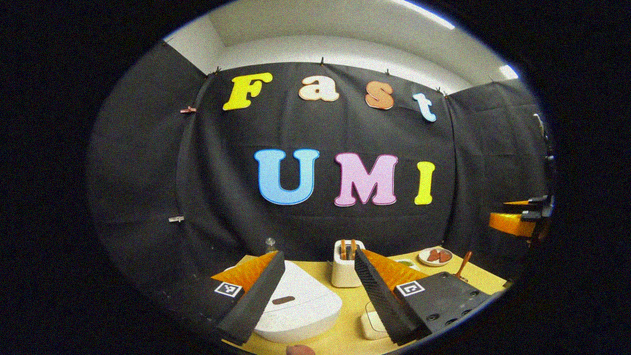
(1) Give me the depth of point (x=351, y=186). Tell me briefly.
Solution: That's 78.9 cm.
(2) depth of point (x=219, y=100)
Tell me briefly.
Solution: Around 73.7 cm.
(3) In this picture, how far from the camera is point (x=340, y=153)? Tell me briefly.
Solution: Looks like 79.3 cm.
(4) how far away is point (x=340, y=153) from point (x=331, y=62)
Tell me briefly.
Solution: Around 79.7 cm.
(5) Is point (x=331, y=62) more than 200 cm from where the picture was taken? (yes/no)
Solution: no
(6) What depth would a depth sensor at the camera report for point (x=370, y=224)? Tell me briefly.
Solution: Looks like 78.8 cm.
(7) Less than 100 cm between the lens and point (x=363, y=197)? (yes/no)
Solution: yes
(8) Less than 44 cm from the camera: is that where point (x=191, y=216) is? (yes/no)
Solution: no
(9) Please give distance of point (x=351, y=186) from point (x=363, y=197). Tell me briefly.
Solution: Best guess: 9.0 cm.
